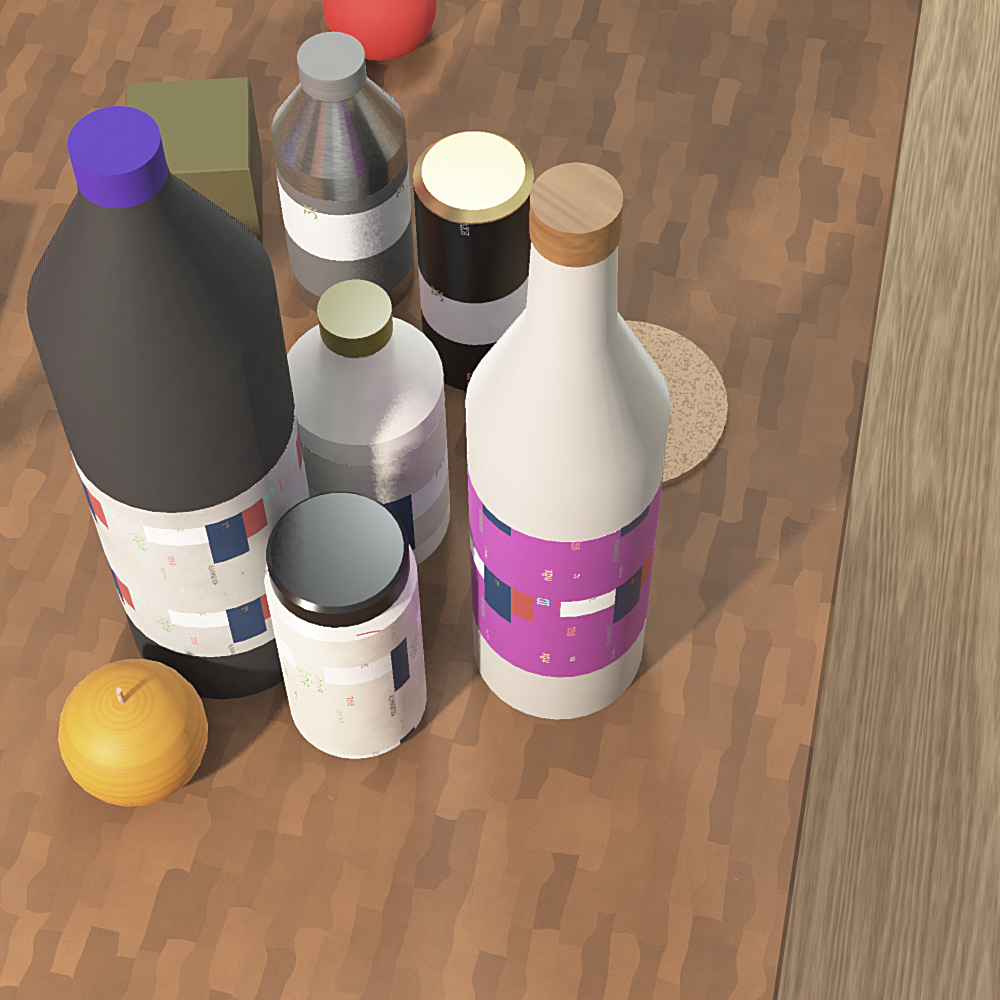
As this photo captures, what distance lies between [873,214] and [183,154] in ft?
1.157

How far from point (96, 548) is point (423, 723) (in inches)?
7.00

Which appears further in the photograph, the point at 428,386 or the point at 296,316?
the point at 296,316

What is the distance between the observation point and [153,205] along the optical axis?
0.653 m

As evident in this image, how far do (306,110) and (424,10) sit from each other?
18.9 centimetres

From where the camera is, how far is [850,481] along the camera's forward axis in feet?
3.091

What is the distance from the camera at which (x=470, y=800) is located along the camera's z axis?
85.4 cm

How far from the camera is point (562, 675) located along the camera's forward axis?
84.0cm

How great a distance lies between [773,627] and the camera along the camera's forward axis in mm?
899

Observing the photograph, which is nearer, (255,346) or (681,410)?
(255,346)

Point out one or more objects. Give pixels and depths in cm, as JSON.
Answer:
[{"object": "bottle", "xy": [374, 410], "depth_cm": 81.8}]

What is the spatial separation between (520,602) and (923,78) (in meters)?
1.695

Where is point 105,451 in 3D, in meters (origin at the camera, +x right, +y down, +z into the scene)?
(-0.143, -0.018, 0.723)

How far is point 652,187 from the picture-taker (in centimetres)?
104.0

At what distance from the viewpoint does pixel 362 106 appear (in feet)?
2.938

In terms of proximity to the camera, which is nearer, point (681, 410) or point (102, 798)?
point (102, 798)

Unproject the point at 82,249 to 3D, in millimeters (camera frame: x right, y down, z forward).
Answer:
(-139, -84, 665)

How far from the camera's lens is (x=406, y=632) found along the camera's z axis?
0.793 m
